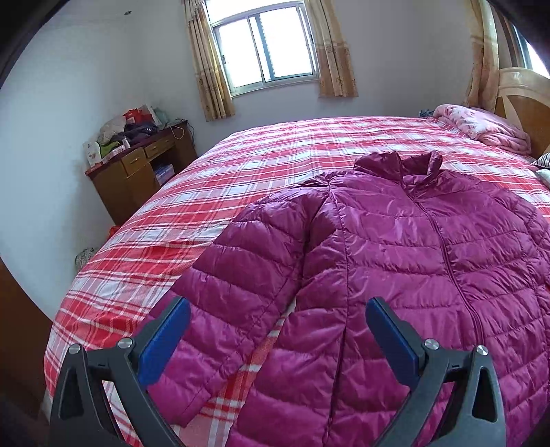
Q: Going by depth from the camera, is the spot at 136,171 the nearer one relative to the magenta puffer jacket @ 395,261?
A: no
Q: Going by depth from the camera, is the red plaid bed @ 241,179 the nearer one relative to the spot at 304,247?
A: no
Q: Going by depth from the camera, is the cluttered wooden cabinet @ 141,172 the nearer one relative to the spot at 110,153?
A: no
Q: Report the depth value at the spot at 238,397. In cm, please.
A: Around 15.8 cm.
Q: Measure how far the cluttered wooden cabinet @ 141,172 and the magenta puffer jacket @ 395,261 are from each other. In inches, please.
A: It's about 74.0 in.
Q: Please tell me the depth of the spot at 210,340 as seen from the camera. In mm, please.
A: Roughly 198 mm.
